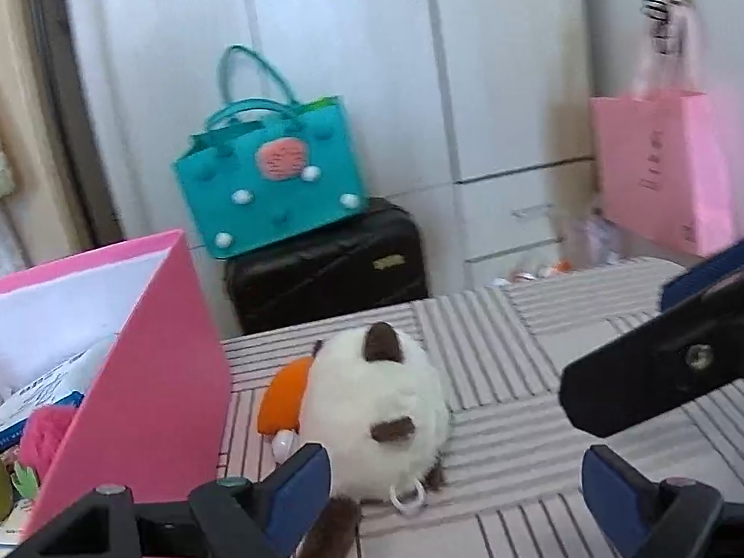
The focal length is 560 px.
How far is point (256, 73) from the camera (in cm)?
93.3
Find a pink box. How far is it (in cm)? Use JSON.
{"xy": [148, 429], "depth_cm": 20.6}
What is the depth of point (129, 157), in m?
0.92
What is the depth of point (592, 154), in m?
1.24
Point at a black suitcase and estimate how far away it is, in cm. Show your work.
Pixel: (354, 264)
Edges: (226, 284), (421, 243)
Apparent size = √((421 − 226)² + (284 − 243)²) = 199 px
True size ≈ 34.9 cm
Distance = focal length × true size ÷ apparent size = 560 × 34.9 ÷ 199 = 98.2 cm
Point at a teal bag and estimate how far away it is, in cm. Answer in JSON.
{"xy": [263, 180], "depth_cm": 86.4}
